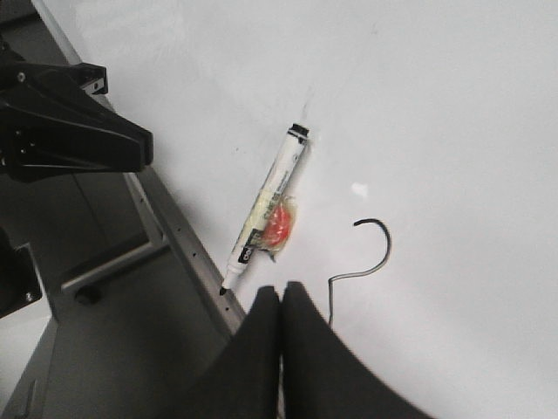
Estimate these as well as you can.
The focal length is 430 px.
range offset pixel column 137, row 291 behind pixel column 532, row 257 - 1.164 m
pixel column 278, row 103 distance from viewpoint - 0.343 m
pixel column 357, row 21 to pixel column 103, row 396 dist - 1.280 m
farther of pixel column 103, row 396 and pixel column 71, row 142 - pixel column 103, row 396
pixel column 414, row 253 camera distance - 0.252 m
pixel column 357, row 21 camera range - 0.307 m
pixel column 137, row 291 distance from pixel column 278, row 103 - 1.194 m
